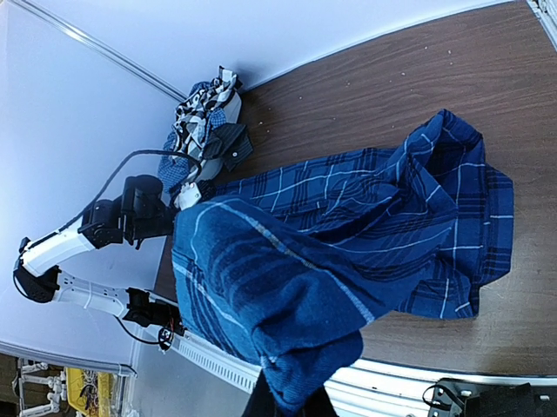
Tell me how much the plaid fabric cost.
I can't tell what the plaid fabric cost from the photo.
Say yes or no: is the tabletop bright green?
No, the tabletop is brown.
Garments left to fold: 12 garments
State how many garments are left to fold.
There are 12 garments left to fold.
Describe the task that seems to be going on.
A robot seems to be handling or folding a piece of clothing on a table.
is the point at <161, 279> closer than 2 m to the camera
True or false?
true
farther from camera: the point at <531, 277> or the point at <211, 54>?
the point at <211, 54>
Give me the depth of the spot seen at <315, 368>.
0.076 m
